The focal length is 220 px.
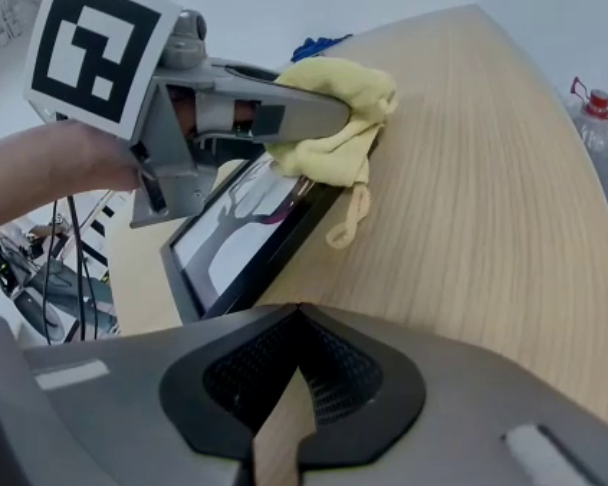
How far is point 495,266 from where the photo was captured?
0.269 feet

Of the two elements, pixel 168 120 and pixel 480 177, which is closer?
pixel 168 120

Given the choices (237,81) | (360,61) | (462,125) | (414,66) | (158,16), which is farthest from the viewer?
(360,61)

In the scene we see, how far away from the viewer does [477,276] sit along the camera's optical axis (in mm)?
85

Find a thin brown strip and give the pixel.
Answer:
(278, 456)

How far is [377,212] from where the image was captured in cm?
13.1

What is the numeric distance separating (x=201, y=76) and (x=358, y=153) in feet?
0.361

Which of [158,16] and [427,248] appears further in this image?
[427,248]

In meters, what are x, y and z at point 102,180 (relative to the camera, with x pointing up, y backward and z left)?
(0.034, -0.107, 0.132)

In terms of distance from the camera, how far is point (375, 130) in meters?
0.147

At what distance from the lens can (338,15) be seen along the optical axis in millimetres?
507

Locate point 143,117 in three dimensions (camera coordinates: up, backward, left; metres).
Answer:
(0.053, -0.072, 0.073)

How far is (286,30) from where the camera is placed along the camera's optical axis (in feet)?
2.067

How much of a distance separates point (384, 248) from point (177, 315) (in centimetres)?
16.9

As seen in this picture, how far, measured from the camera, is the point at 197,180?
0.442ft

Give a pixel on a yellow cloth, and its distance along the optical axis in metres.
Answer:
(368,94), 0.118 metres

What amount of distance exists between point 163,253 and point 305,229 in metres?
0.177

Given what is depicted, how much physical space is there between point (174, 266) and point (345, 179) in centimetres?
17.5

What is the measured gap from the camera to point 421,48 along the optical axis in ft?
0.799
